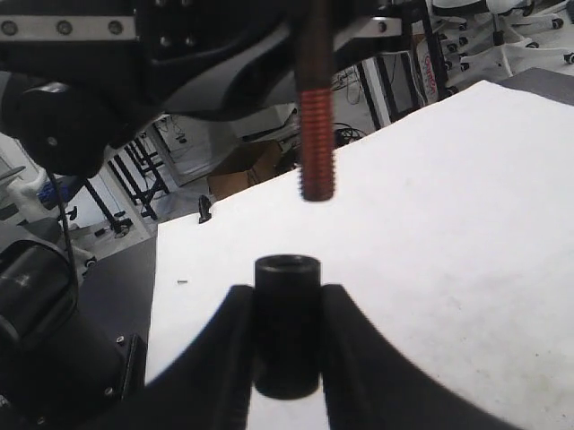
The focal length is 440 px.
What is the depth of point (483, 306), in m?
0.360
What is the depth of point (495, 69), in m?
2.488
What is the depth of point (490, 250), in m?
0.410
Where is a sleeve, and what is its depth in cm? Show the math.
Pixel: (288, 348)
Endpoints: (287, 254), (287, 399)
Size in pixels = 399 − 254 = 145 px
Actual size ≈ 3.5 cm
Depth = focal length × actual size / size in pixels = 440 × 3.5 / 145 = 10.6 cm
